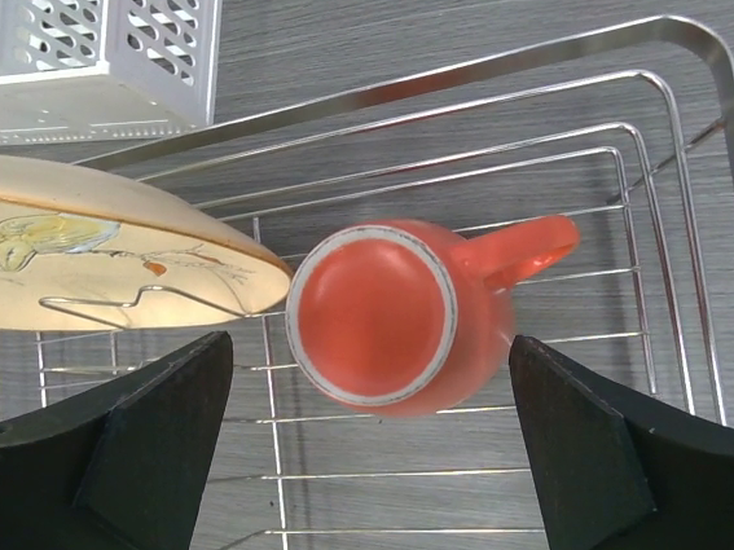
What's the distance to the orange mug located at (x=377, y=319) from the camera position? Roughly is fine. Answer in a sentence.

From where the picture was taken, the orange mug located at (x=377, y=319) is about 6 inches away.

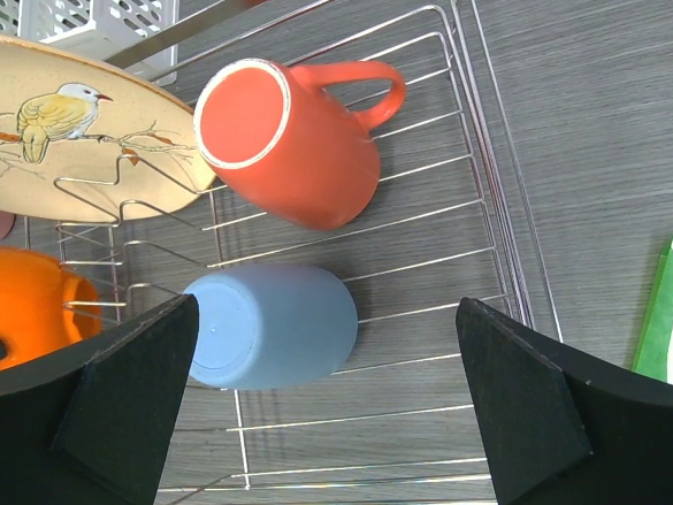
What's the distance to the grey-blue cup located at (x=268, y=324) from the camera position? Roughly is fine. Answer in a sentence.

From where the picture was taken, the grey-blue cup located at (x=268, y=324) is about 8 inches away.

